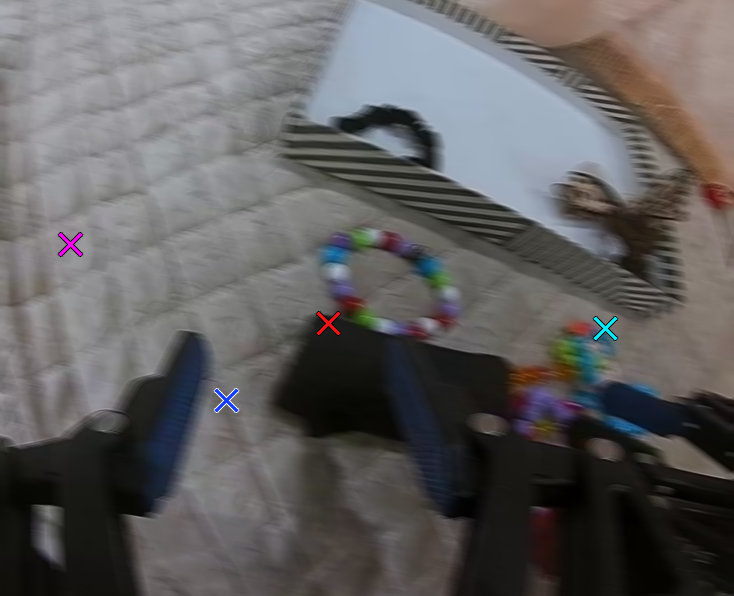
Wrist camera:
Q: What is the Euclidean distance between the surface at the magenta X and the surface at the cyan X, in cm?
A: 34.8cm
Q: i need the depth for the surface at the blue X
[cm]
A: 17.1cm
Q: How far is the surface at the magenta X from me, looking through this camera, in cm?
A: 16.6cm
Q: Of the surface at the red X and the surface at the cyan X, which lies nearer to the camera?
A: the surface at the red X
